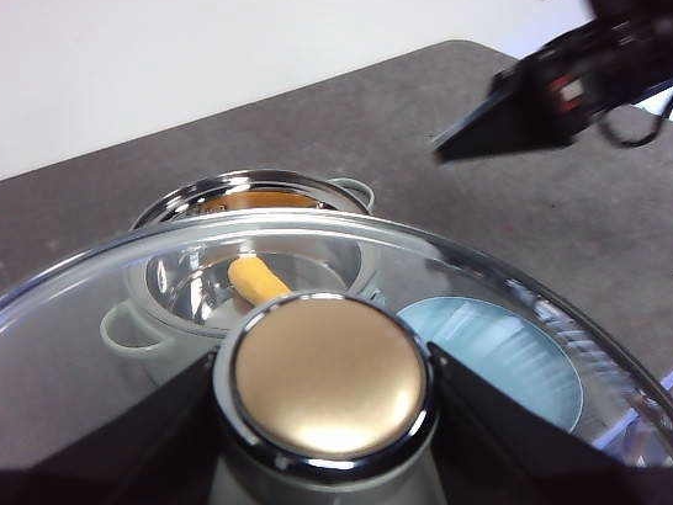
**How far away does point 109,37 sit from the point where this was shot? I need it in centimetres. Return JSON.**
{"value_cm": 81.8}

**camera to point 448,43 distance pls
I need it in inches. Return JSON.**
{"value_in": 48.5}

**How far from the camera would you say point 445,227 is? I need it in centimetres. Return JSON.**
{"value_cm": 74.8}

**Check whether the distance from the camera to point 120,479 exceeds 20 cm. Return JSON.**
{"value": false}

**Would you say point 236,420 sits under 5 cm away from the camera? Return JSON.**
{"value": false}

